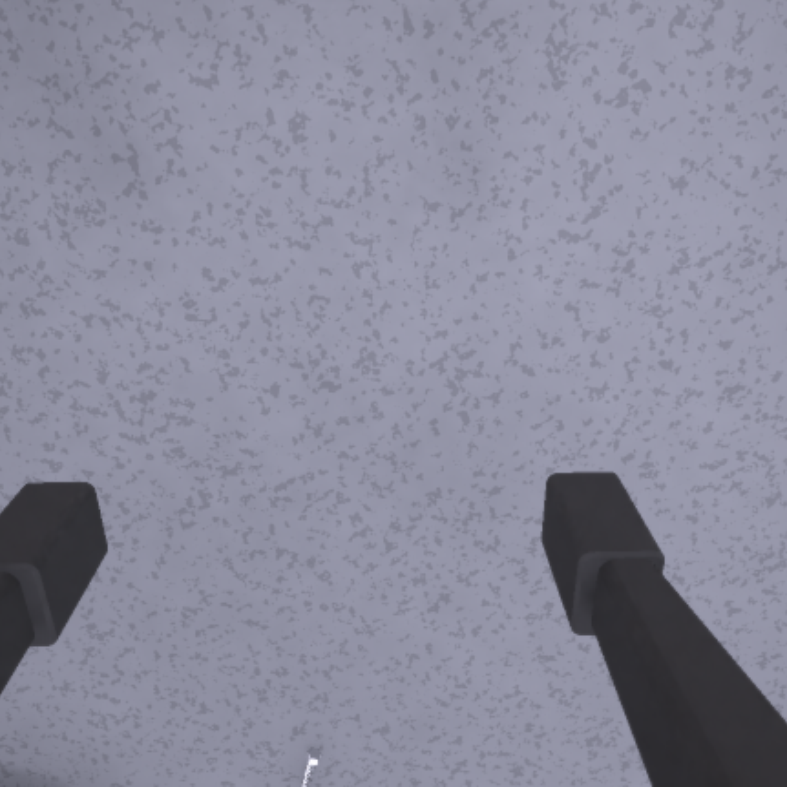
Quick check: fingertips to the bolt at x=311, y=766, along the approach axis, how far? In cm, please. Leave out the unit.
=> 8.2
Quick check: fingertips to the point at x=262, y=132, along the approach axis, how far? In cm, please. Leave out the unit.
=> 9.2
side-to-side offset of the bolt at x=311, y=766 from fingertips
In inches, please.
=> left by 0.7
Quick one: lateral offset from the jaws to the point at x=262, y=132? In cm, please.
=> left by 2.1
